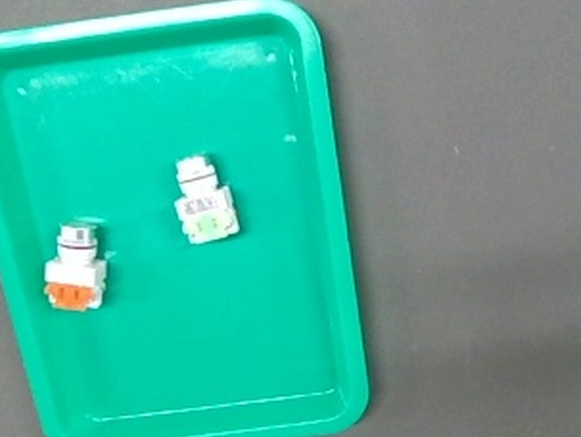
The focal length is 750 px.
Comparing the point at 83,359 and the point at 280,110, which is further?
the point at 83,359

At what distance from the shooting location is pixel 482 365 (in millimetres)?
590

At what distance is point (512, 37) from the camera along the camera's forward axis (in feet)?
1.789

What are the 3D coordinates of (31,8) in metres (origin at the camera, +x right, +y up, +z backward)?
(-0.183, 0.148, -0.573)

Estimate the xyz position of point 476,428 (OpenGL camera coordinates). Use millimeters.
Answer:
(156, -177, -600)

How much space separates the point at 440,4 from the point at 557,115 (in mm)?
119

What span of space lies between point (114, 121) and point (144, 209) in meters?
0.069

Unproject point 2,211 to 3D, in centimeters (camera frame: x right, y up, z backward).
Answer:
(-21.0, 0.3, -57.3)

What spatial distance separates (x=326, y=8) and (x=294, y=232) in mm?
166

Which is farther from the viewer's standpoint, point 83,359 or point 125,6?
point 83,359

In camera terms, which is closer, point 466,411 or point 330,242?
point 330,242

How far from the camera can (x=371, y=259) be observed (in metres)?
0.583

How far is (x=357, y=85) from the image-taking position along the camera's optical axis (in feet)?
1.842

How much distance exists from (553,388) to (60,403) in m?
0.401

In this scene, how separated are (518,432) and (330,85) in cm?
32.2

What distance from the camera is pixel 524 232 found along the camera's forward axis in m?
0.569

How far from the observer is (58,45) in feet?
1.832

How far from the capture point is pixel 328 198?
1.798 feet

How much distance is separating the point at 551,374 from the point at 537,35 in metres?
0.267

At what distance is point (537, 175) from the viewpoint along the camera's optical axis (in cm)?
56.0

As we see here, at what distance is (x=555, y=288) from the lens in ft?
1.883
